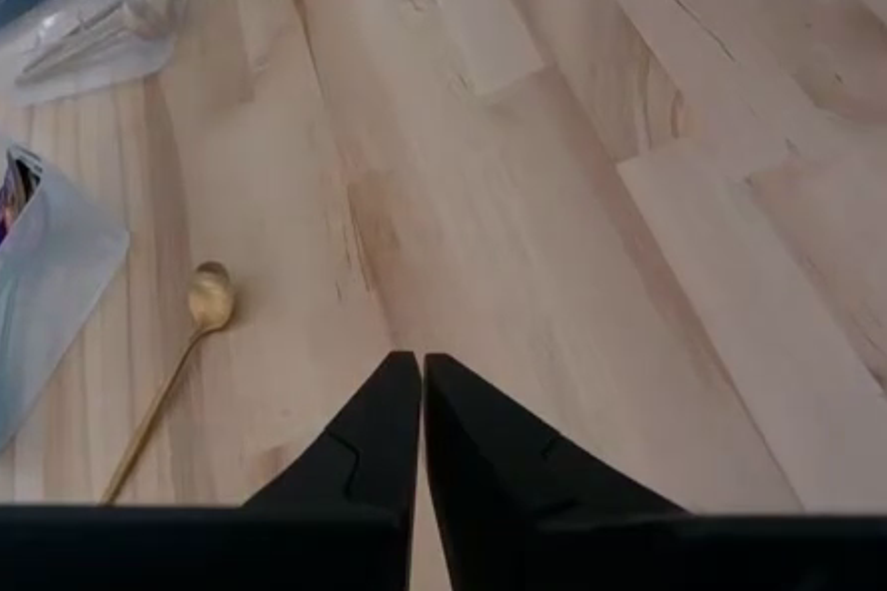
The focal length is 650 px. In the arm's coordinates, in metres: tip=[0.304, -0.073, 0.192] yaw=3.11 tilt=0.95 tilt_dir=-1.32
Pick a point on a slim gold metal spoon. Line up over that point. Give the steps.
Slim gold metal spoon: pixel (212, 294)
Where the gripper would land: (576, 554)
Gap right in the picture: about -0.178 m
Gap up in the picture: about 0.147 m
Picture right, in the arm's axes = (cos(yaw), sin(yaw)) = (cos(3.11), sin(3.11)) = (-1.000, 0.032)
Picture up, in the arm's axes = (-sin(yaw), cos(yaw)) = (-0.032, -1.000)
Move = gap right * picture right + gap up * picture up = -0.178 * (-1.000, 0.032) + 0.147 * (-0.032, -1.000) = (0.173, -0.153) m
Target = tip + move = (0.304, -0.073) + (0.173, -0.153) = (0.477, -0.226) m
Length of the move = sqrt(0.173^2 + (-0.153)^2) = 0.231 m
Lined up before the move (within 0.02 m)? 0.231 >= 0.02, so no
